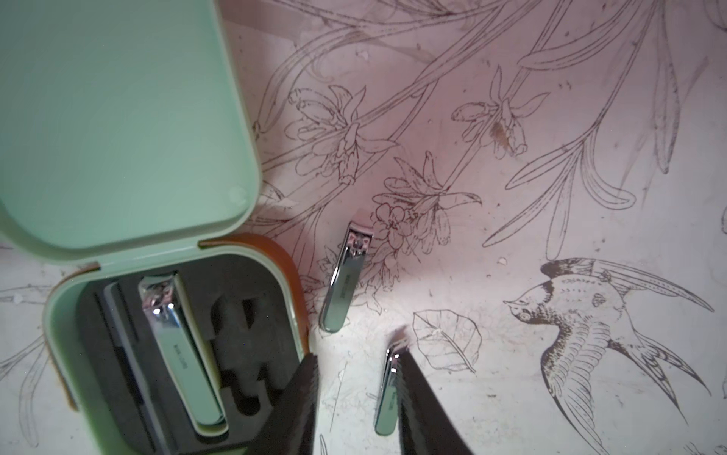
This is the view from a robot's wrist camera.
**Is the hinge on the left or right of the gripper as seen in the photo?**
Left.

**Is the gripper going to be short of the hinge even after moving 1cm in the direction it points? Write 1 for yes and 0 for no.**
1

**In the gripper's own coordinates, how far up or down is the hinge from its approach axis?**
Up: 2.6cm.

